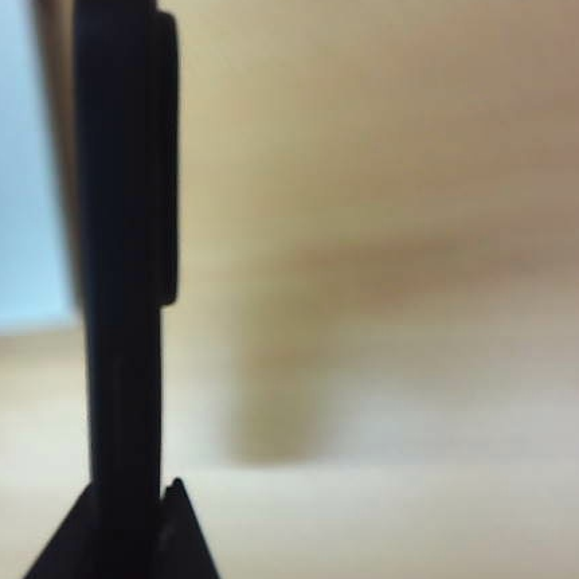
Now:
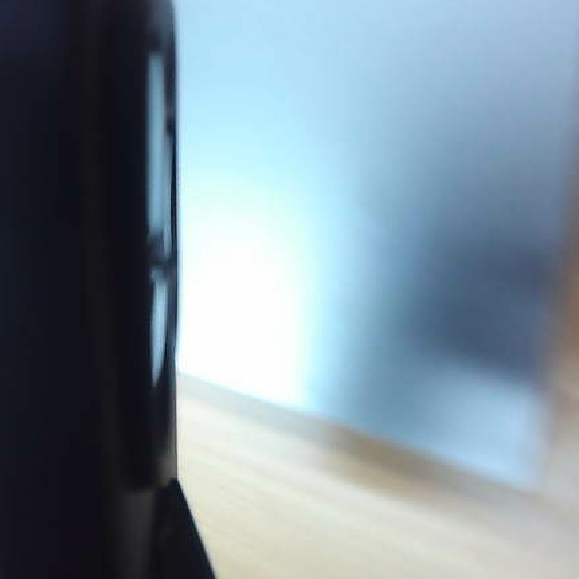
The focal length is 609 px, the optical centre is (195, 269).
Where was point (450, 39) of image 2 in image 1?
out of view
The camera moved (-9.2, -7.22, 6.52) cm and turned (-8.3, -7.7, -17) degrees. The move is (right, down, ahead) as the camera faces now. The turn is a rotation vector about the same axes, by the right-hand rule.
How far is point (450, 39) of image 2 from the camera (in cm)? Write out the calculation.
In image 1: out of view, so can't triangulate
Estimated depth ≈ 15.9 cm
